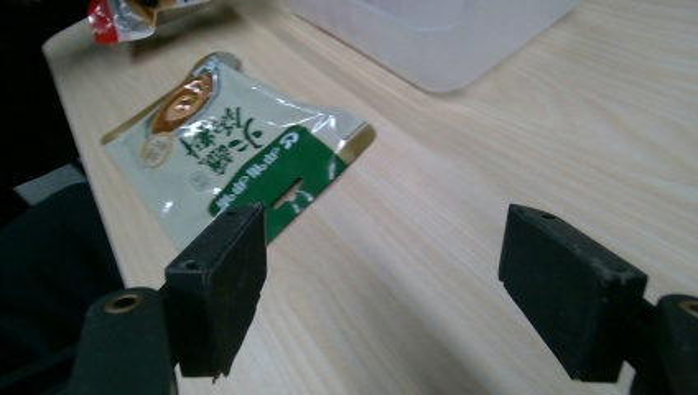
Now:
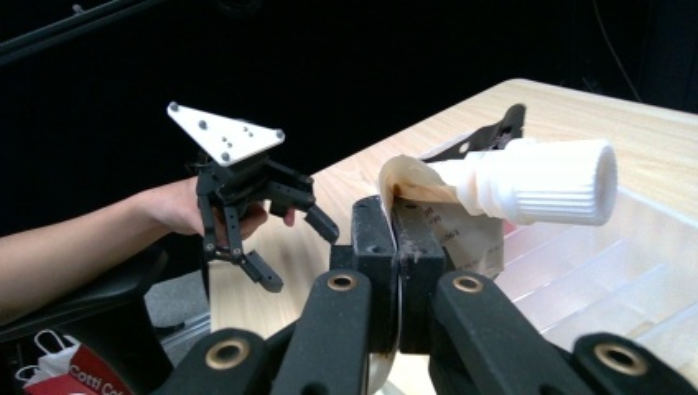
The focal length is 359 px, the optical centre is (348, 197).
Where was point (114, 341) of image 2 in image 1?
out of view
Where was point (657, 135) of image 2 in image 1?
out of view
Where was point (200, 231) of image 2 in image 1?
out of view
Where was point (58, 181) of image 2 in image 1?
out of view
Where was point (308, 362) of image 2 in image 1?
on the gripper
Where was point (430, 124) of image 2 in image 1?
out of view
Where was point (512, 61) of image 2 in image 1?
out of view
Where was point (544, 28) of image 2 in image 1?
out of view
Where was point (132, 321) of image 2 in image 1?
out of view
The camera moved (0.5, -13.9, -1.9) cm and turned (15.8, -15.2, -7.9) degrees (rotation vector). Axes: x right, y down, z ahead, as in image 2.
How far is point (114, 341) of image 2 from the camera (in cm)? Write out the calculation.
Same point in image 1: out of view, so can't triangulate
Depth: about 45.2 cm
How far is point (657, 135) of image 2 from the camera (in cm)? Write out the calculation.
Same point in image 1: out of view, so can't triangulate
Depth: about 40.5 cm
